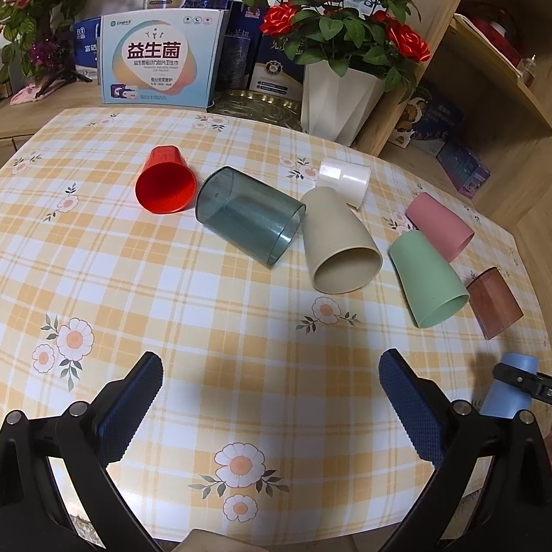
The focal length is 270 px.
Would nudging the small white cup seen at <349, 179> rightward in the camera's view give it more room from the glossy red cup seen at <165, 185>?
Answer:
Yes
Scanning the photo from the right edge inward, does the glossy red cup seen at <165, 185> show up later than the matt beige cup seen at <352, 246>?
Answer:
Yes
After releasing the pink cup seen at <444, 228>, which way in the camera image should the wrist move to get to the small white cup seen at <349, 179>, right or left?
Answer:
Left
